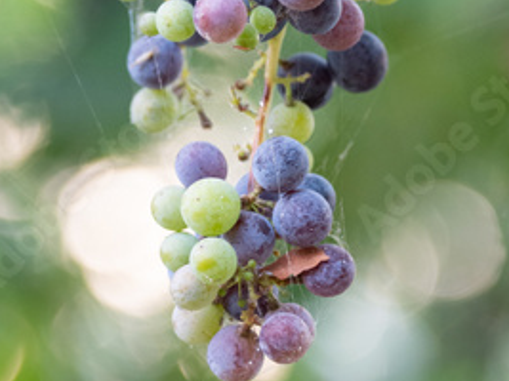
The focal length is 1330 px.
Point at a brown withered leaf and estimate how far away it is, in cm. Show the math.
Pixel: (296, 263)
Edge pixels: (264, 271), (326, 254)
Size in the image = sqrt((326 - 264)^2 + (271 - 254)^2) = 64 px
Physical size ≈ 1.5 cm
Distance from the camera = focal length * physical size / size in the image = 1330 * 1.5 / 64 = 31.2 cm
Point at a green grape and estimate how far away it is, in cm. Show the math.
Pixel: (210, 206)
Edge pixels: (187, 225), (233, 187)
Size in the image = sqrt((233 - 187)^2 + (225 - 187)^2) = 60 px
Physical size ≈ 1.3 cm
Distance from the camera = focal length * physical size / size in the image = 1330 * 1.3 / 60 = 28.8 cm
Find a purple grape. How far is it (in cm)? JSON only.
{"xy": [235, 355], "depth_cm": 29.7}
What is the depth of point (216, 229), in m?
0.295
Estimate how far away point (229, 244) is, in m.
0.297
